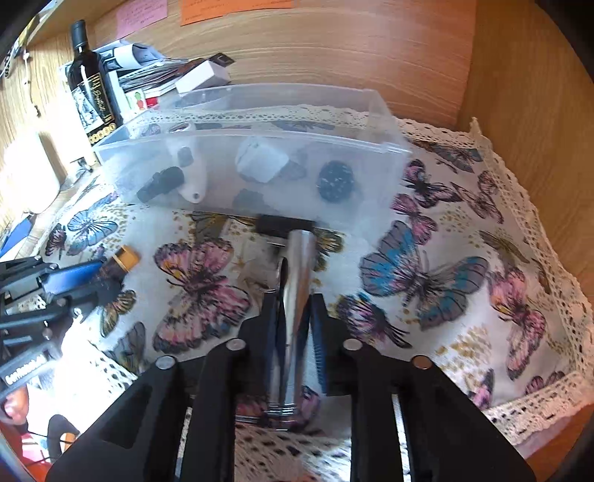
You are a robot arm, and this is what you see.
Depth-wise, pixel x=191, y=126 exceeds pixel x=391, y=252 by 7.3 centimeters.
The depth of pixel x=467, y=164 is 23.7 centimeters.
The depth at pixel x=220, y=340 is 11.2 centimeters.
From the lens, pixel x=248, y=169 is about 13.4 centimeters away.
Pixel x=469, y=319 lies at roughly 9.2 centimeters from the camera.
Pixel x=255, y=68 is at a depth of 31.1 centimeters.
The vector from pixel x=469, y=319 to pixel x=220, y=340 has a length of 13.8 centimeters.
